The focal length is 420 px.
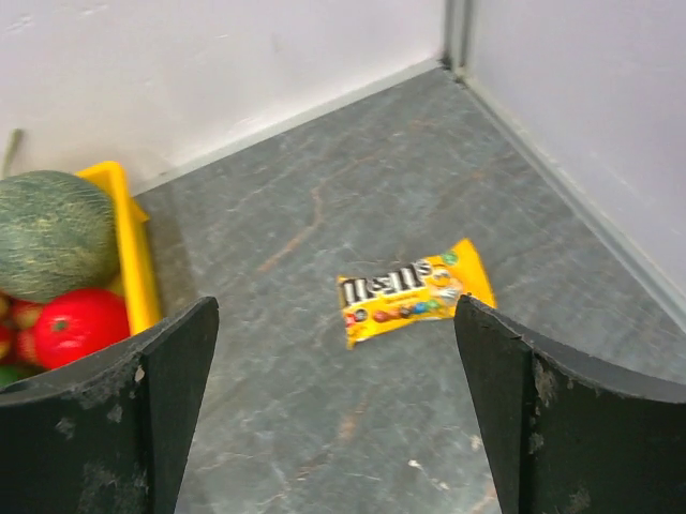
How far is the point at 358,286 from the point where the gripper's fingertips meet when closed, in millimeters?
201

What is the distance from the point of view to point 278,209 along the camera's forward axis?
442 millimetres

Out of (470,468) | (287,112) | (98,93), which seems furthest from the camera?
(287,112)

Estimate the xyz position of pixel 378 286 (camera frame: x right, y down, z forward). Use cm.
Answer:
(3.1, 2.4, 34.4)

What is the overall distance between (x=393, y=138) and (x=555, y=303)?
9.43 inches

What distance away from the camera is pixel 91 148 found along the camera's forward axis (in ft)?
1.489

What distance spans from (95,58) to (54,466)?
1.419 feet

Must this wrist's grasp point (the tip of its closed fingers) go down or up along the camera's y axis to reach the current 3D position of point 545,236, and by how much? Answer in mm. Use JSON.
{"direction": "up", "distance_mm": 38}

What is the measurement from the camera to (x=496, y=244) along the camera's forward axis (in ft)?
1.254

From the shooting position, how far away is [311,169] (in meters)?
0.462

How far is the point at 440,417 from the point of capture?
320 mm

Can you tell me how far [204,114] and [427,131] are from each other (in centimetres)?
25.3

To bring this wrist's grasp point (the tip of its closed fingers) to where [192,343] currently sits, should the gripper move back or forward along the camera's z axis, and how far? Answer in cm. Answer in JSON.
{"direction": "back", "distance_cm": 2.4}

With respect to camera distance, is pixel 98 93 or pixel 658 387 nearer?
pixel 658 387

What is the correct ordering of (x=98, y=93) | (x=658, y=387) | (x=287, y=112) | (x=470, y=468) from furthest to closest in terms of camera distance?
(x=287, y=112), (x=98, y=93), (x=470, y=468), (x=658, y=387)

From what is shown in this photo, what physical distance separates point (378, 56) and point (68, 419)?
52.5cm

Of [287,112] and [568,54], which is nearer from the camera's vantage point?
[568,54]

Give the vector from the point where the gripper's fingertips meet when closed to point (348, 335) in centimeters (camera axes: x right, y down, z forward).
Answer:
(0.9, 4.6, 19.7)

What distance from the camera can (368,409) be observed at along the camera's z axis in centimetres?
33.1

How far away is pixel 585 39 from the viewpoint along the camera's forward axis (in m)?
0.342

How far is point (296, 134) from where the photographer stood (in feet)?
1.618

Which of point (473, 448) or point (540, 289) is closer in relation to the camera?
point (473, 448)

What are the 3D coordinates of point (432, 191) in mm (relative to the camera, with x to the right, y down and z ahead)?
(92, -67, 422)

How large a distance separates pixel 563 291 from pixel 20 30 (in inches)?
20.01

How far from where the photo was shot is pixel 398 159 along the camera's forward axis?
17.72 inches

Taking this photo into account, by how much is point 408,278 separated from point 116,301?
0.249 meters

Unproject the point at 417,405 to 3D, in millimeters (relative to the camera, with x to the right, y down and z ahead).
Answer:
(60, 115, 326)
